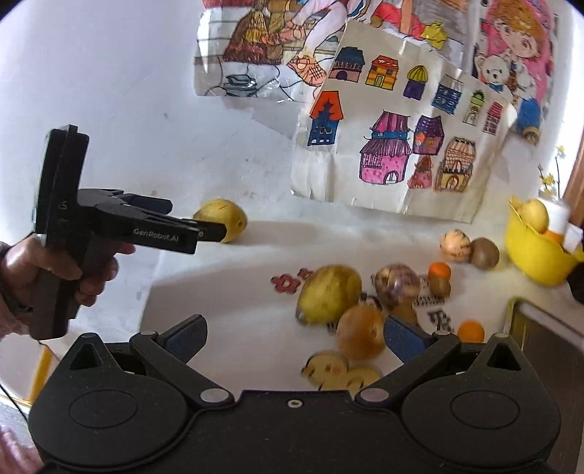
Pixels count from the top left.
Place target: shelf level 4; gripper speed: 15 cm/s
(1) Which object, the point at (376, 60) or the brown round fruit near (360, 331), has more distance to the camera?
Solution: point at (376, 60)
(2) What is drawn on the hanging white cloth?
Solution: Colorful little houses and towers
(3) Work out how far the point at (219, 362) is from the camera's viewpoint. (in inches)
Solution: 8.2
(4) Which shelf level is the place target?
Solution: The place target is shelf level 4.
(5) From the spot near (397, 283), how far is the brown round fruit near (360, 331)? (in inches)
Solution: 3.2
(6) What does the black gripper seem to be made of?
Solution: Hard plastic
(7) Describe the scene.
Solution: Several round, fruit-like objects in green, brown and orange tones sit on a white surface, with a yellow container of more at the right. A hand on the left holds a black gripper near one of the round objects. Colorful illustrated cloths hang against the pale wall behind, and black rounded parts fill the bottom edge.
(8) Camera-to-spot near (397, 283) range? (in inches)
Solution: 10.4
